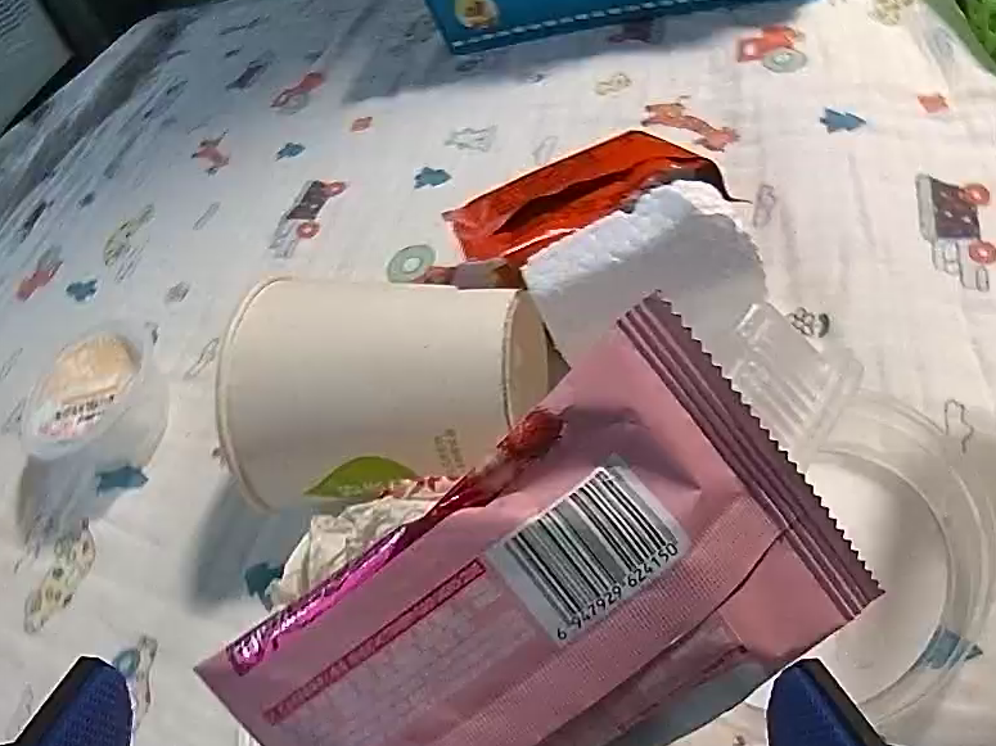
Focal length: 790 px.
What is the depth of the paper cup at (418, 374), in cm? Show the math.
Real size ≈ 9.5 cm
Edges: (218, 401), (548, 358)
Apparent size = √((548 − 218)² + (401 − 358)²) = 333 px
Depth = focal length × real size / apparent size = 790 × 9.5 / 333 = 22.5 cm
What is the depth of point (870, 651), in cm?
16.8
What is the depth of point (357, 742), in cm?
14.7
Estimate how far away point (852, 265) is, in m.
0.235
